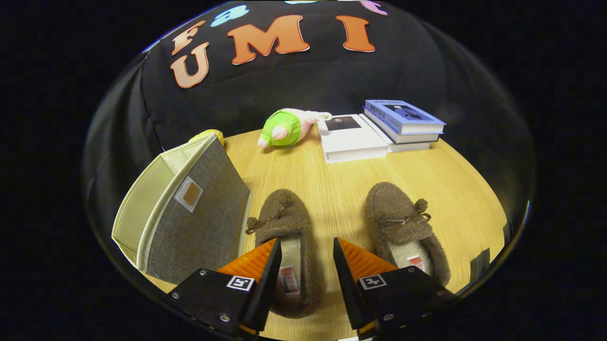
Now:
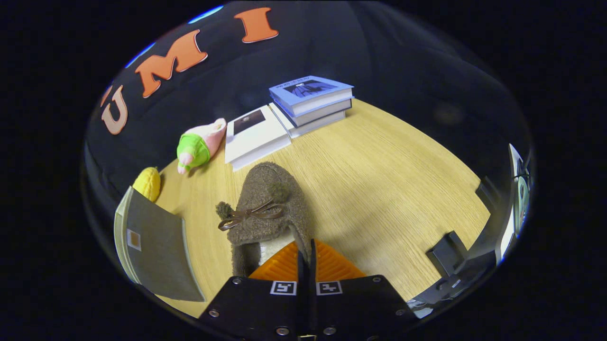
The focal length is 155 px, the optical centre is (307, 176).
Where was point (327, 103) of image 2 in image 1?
[424, 132]
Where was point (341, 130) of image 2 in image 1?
[427, 158]
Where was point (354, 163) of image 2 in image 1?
[438, 186]
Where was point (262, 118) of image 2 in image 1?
[357, 125]
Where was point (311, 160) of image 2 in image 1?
[406, 175]
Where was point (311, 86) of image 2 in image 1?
[410, 112]
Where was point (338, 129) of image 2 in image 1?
[424, 156]
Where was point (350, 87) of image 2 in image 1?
[443, 124]
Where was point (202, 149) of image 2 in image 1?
[296, 131]
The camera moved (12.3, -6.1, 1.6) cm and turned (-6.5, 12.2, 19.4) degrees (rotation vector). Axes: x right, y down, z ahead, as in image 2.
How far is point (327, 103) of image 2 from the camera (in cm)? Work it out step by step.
Match in image 1: (424, 132)
Lens distortion: too large to triangulate
Depth ≈ 31.2 cm
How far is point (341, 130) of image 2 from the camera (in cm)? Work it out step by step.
Match in image 1: (427, 158)
Lens distortion: too large to triangulate
Depth ≈ 34.3 cm
